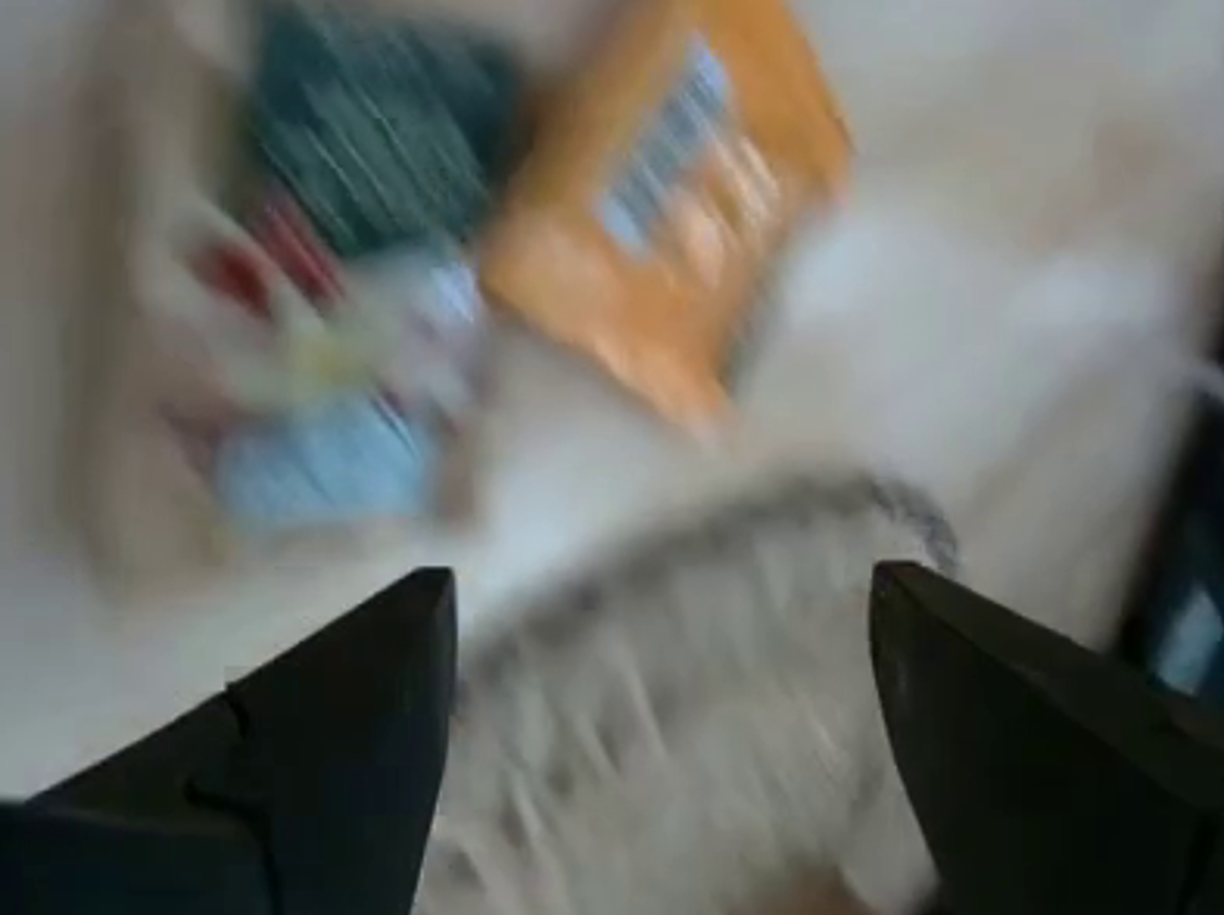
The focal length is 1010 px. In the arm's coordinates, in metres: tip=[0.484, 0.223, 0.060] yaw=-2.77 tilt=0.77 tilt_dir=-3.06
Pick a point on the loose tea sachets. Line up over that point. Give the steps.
Loose tea sachets: at (509, 213)
Spot straight below the gripper: (384, 424)
Offset right in the image ≈ 0.021 m
Offset up in the image ≈ 0.027 m
Image right, in the arm's axes = (cos(yaw), sin(yaw)) = (cos(-2.77), sin(-2.77)) = (-0.932, -0.363)
Image up, in the arm's axes = (-sin(yaw), cos(yaw)) = (0.363, -0.932)
Move = offset right × image right + offset up × image up = 0.021 × (-0.932, -0.363) + 0.027 × (0.363, -0.932) = (-0.010, -0.033) m
New position = tip + move = (0.484, 0.223) + (-0.010, -0.033) = (0.474, 0.190) m
Distance to move = √((-0.010)² + (-0.033)²) = 0.034 m
Lined up already (within 0.02 m)? 0.034 ≥ 0.02, so no
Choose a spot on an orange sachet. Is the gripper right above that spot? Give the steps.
Orange sachet: at (686, 166)
Spot straight below the gripper: (384, 424)
Offset right in the image ≈ 0.057 m
Offset up in the image ≈ 0.026 m
Image right, in the arm's axes = (cos(yaw), sin(yaw)) = (cos(-2.77), sin(-2.77)) = (-0.932, -0.363)
Image up, in the arm's axes = (-sin(yaw), cos(yaw)) = (0.363, -0.932)
Move = offset right × image right + offset up × image up = 0.057 × (-0.932, -0.363) + 0.026 × (0.363, -0.932) = (-0.044, -0.045) m
New position = tip + move = (0.484, 0.223) + (-0.044, -0.045) = (0.440, 0.178) m
Distance to move = √((-0.044)² + (-0.045)²) = 0.063 m
Lined up (within 0.02 m)? 0.063 ≥ 0.02, so no
